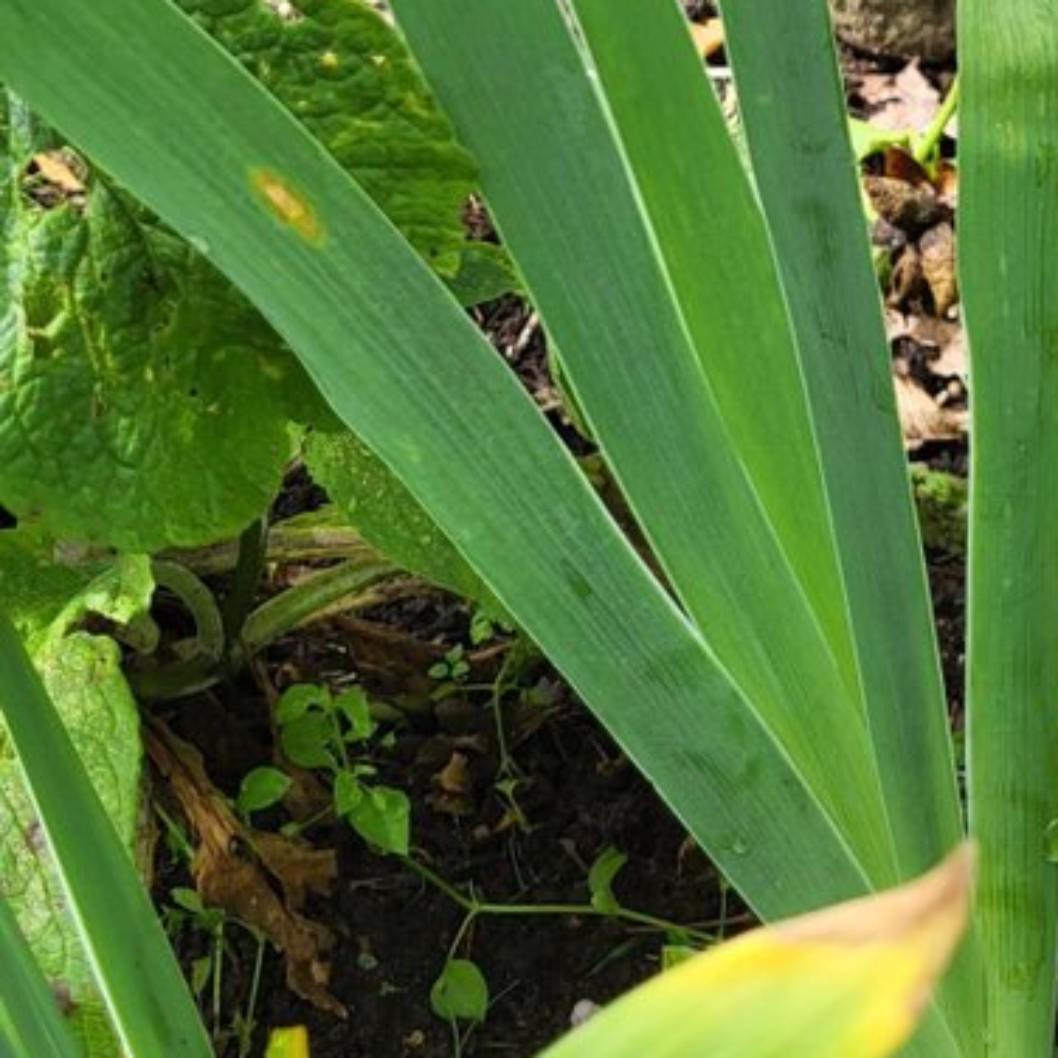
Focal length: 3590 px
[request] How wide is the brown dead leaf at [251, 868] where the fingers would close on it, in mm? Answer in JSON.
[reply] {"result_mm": 32}
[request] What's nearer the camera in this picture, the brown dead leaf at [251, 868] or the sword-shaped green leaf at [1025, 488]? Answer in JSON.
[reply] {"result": "sword-shaped green leaf"}
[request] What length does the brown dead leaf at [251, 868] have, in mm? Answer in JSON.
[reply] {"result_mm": 103}
